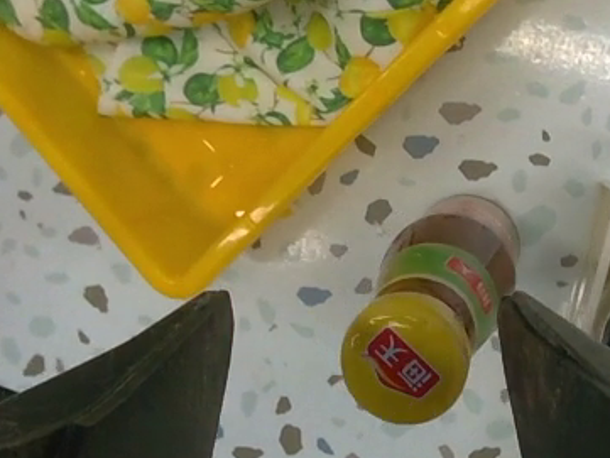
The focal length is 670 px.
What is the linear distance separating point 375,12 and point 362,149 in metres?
0.083

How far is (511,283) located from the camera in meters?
0.261

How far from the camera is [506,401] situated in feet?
1.144

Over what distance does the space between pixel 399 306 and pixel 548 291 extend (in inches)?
7.65

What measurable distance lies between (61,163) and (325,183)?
5.28 inches

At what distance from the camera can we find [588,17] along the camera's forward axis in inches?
12.18

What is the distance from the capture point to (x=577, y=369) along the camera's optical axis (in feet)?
0.305

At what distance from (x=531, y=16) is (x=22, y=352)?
370 mm

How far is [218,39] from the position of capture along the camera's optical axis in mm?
363

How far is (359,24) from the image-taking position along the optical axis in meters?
0.300

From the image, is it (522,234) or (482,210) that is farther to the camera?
(522,234)

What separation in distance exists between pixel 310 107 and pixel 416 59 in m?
0.087

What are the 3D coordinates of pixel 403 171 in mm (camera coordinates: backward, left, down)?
(-350, -52, -31)

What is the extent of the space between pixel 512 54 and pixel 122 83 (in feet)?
0.676

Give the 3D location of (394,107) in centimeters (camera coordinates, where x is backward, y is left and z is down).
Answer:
(-34.7, -4.7, -6.4)

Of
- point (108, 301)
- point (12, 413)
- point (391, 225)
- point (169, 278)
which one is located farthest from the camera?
point (108, 301)

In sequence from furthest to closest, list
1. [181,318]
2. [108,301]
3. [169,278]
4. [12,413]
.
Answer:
1. [108,301]
2. [169,278]
3. [181,318]
4. [12,413]

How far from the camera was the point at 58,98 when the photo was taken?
1.229ft

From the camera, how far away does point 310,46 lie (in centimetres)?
33.8

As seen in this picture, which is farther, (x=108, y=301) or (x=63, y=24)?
(x=108, y=301)

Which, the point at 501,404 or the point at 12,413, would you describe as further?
the point at 501,404

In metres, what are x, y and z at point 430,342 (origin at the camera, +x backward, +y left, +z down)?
(-0.164, -0.031, 0.028)

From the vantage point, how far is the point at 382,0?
0.286 meters
